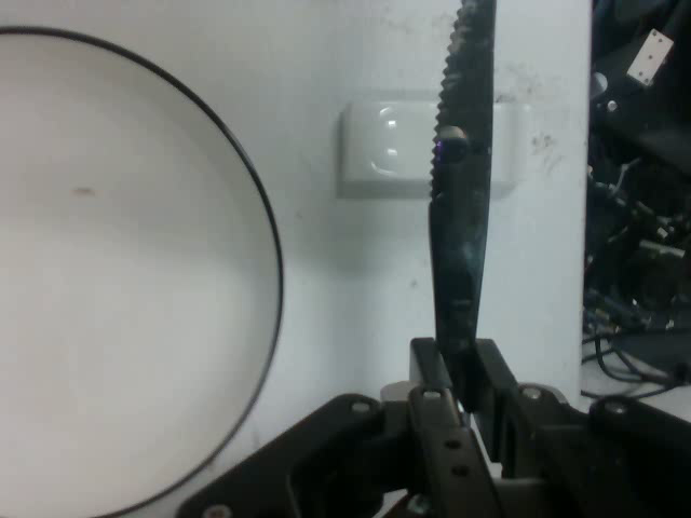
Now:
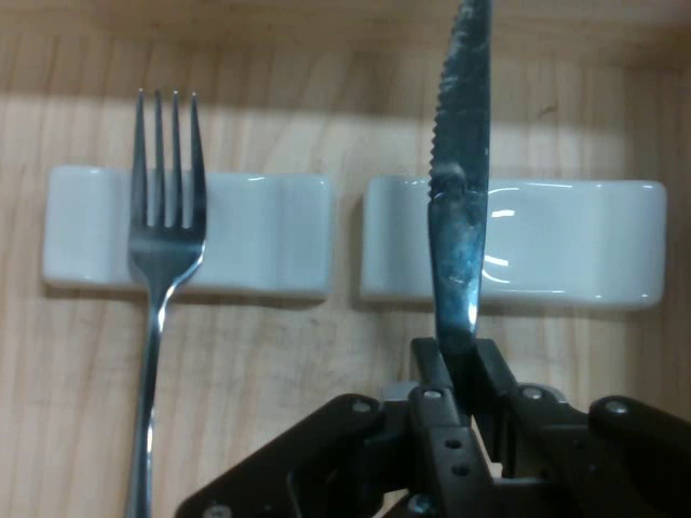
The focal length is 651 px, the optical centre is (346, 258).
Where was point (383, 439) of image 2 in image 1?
moved
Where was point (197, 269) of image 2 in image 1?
out of view
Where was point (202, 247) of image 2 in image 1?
out of view
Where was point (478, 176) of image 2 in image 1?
moved
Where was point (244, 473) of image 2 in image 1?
on the gripper
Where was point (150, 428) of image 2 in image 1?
out of view
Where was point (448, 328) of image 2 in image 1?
moved
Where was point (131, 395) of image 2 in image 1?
out of view
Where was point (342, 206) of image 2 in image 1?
out of view
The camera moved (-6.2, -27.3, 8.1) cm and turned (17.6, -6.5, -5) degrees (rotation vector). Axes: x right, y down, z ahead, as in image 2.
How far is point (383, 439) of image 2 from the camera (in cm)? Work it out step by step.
In image 1: it moved, so can't triangulate
Estimated depth ≈ 13.0 cm
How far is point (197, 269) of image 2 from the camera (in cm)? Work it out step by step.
In image 1: out of view, so can't triangulate
Estimated depth ≈ 23.4 cm
